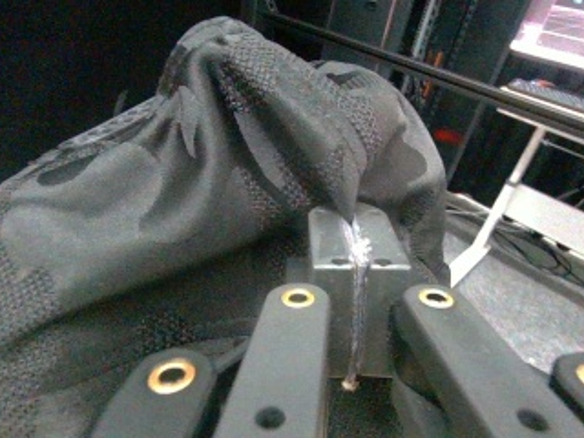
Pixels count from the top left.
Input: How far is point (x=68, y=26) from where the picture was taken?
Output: 102 centimetres
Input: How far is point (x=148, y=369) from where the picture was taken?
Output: 6 centimetres
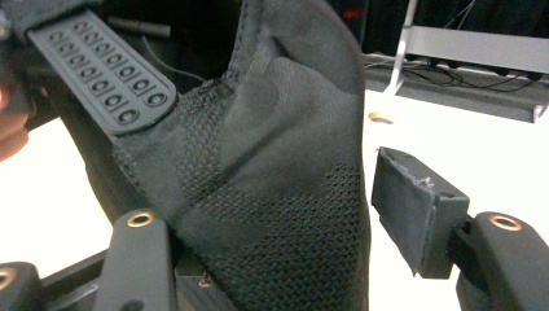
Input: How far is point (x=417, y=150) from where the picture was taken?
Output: 42 centimetres
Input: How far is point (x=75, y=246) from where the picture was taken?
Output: 32 centimetres
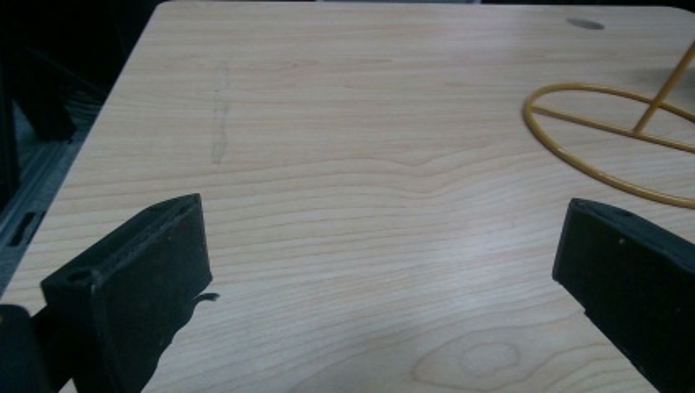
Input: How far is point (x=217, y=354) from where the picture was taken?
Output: 13 centimetres
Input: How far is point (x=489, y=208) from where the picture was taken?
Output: 20 centimetres
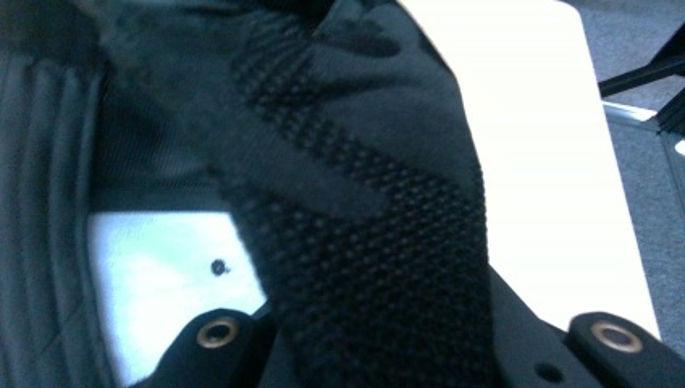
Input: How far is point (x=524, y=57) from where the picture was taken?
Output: 32 centimetres
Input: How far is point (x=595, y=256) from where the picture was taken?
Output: 21 centimetres
